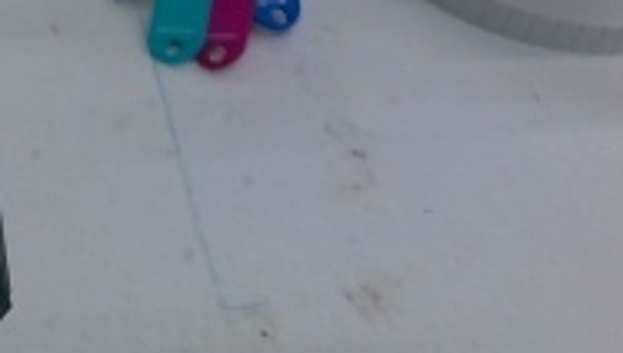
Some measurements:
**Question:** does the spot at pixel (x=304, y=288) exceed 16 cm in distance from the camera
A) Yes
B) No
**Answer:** A

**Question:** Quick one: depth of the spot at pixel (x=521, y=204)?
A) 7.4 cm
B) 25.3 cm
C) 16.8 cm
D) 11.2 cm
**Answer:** B

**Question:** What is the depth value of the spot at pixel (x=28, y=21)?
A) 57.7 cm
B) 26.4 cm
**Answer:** B

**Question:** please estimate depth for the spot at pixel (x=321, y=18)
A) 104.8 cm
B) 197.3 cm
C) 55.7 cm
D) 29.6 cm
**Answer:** D

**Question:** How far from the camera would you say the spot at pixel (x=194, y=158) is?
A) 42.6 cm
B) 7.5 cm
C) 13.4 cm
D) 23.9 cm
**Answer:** D

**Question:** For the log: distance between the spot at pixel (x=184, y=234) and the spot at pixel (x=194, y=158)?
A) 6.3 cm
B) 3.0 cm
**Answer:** B

